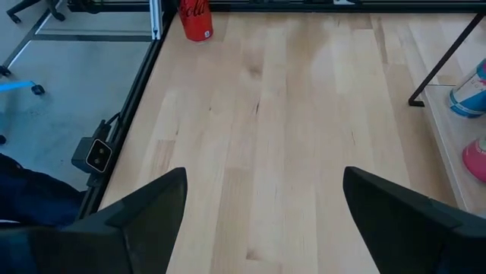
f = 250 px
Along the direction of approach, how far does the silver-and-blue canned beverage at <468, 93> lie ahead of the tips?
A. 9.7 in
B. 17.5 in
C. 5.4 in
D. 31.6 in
A.

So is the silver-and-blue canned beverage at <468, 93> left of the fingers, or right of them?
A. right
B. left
A.

